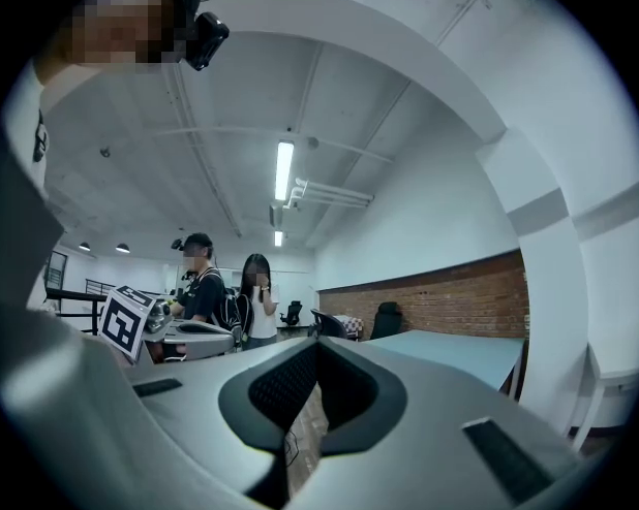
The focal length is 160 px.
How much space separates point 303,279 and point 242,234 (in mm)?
2486

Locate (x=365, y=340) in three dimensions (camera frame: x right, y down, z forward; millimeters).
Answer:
(776, 1440, 2405)

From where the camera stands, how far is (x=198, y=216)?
3762mm

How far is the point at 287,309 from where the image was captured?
437.9 centimetres

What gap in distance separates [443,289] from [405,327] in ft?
2.242

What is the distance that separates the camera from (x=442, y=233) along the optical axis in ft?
3.979

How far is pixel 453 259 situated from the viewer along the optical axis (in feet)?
3.595

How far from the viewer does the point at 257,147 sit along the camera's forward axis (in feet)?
6.435

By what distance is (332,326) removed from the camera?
0.656 m

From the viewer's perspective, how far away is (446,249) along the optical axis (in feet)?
3.827

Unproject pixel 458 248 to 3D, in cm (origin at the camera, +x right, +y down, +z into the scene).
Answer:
(114.9, -6.4, 105.3)

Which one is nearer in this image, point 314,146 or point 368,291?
point 314,146

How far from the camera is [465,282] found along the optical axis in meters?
1.052

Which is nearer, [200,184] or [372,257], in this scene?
[372,257]

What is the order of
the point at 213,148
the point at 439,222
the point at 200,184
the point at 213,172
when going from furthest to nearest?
1. the point at 200,184
2. the point at 213,172
3. the point at 213,148
4. the point at 439,222

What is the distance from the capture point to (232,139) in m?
1.788

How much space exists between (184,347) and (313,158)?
2.496m

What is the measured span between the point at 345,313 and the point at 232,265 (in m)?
3.935

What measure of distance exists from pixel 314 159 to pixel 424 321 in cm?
253.0

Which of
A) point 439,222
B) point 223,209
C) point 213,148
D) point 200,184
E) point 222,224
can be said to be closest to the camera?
point 439,222

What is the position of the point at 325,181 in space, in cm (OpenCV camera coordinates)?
(9.5, -126.6, 256.4)

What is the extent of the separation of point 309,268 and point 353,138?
4092mm

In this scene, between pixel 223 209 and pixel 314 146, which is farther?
pixel 223 209
